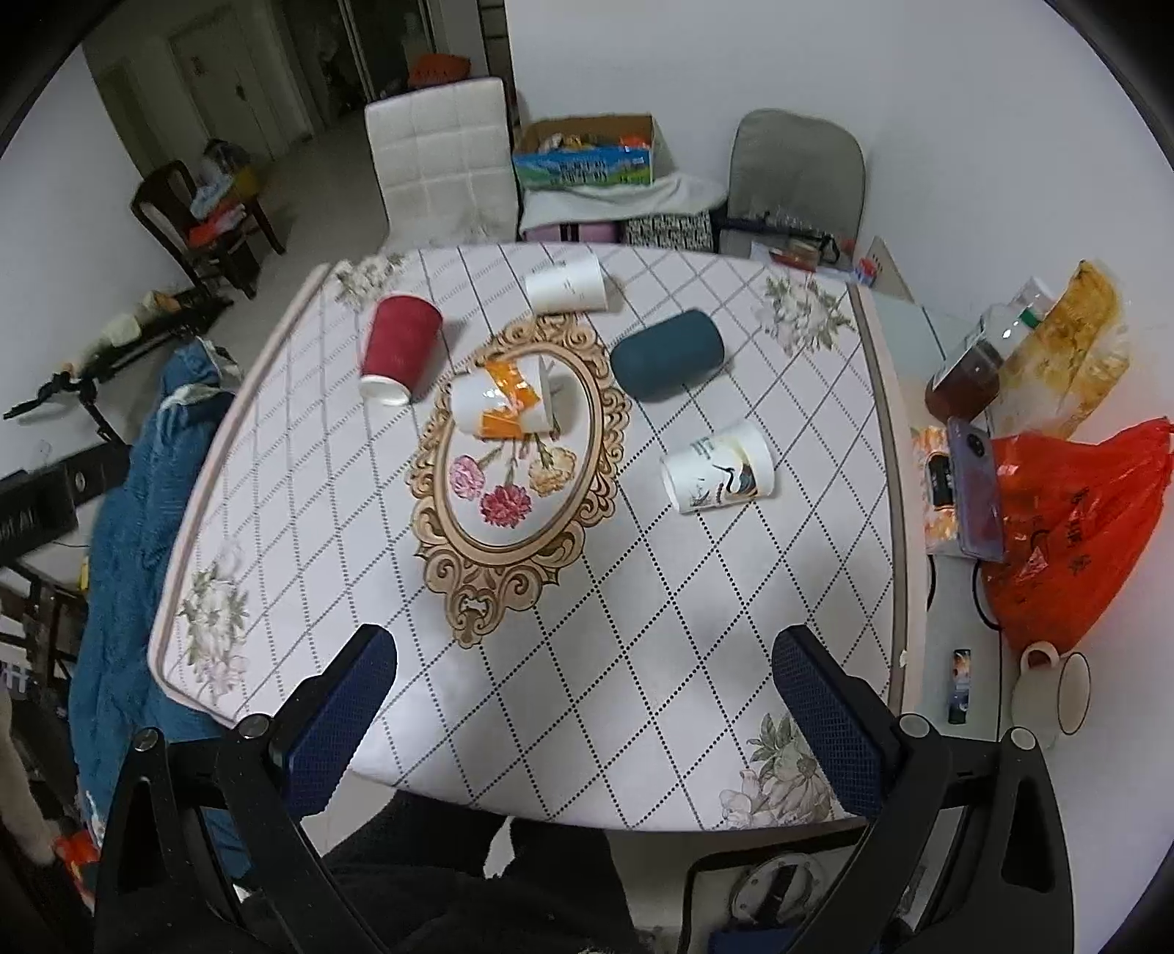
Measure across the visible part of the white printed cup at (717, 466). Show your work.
Actual span: about 6.1 cm
Edges: (707, 437), (732, 505)
Span in pixels = sqrt((732 - 707)^2 + (505 - 437)^2) = 72 px
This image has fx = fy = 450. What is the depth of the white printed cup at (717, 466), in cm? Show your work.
Distance from the camera = focal length * actual span / span in pixels = 450 * 6.1 / 72 = 38.1 cm
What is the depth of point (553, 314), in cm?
49.7
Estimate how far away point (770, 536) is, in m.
0.39
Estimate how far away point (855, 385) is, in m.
0.44
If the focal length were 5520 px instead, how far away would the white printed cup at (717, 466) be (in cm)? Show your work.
Distance from the camera = focal length * actual span / span in pixels = 5520 * 6.1 / 72 = 467.7 cm
